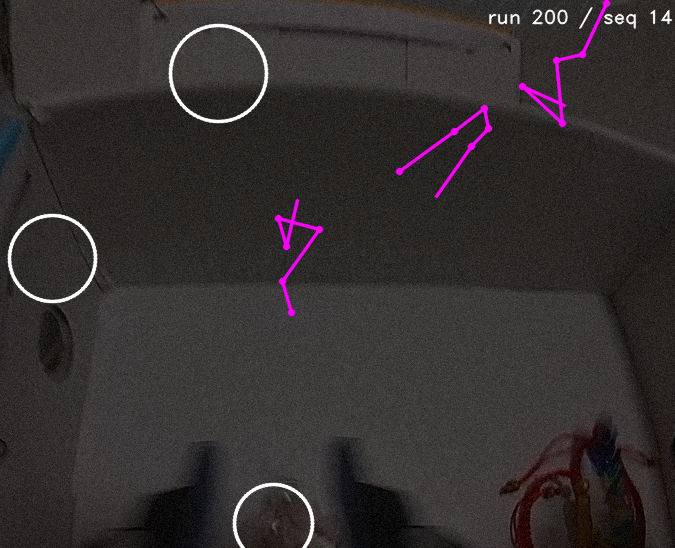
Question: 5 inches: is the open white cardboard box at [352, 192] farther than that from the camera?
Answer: yes

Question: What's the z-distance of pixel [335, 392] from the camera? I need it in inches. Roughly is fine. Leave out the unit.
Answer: 8

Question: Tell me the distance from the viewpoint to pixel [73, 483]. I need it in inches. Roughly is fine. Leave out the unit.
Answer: 7

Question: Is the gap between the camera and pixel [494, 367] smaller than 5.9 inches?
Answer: no

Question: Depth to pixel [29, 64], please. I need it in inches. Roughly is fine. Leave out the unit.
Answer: 6

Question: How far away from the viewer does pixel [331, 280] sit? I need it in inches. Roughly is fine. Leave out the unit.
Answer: 10

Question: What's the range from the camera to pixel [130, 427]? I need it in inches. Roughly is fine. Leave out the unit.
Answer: 7

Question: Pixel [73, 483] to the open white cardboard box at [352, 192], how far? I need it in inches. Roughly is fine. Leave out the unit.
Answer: 7

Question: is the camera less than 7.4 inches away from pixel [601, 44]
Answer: no

